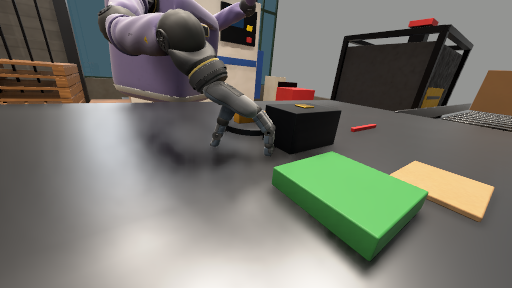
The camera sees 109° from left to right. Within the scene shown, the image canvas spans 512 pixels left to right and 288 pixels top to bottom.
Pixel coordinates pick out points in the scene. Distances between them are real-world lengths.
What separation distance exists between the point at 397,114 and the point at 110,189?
1.187 m

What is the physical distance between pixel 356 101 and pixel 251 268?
9.692ft

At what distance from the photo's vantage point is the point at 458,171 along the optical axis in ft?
1.119

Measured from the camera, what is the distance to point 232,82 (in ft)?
11.418

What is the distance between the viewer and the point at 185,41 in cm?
26.9

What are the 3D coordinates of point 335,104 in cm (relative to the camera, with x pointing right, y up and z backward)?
(49.2, 24.4, -114.0)

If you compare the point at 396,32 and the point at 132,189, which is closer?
the point at 132,189

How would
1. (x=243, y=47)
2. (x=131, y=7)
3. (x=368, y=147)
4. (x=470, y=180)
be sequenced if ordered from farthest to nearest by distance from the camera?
(x=243, y=47) > (x=131, y=7) > (x=368, y=147) > (x=470, y=180)

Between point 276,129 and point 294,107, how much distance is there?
60 mm

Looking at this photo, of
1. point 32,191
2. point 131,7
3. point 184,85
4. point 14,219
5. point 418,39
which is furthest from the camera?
point 418,39

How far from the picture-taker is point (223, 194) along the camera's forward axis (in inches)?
8.72

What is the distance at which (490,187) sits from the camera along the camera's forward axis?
27.6 cm

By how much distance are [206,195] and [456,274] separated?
0.772 ft

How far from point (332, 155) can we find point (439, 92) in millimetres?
3284

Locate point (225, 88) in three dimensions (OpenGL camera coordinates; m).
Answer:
(-0.048, 0.087, -0.289)

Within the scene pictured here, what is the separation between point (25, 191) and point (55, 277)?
5.58 inches

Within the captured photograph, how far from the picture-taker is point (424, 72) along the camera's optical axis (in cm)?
196.1

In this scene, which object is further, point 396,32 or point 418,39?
point 418,39

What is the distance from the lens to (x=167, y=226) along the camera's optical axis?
0.171m

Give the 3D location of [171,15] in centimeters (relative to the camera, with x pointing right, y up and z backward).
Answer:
(-11.9, 18.0, -25.9)

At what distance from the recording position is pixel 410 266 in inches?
6.01

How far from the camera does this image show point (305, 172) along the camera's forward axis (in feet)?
0.765

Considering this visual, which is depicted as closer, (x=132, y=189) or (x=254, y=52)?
(x=132, y=189)
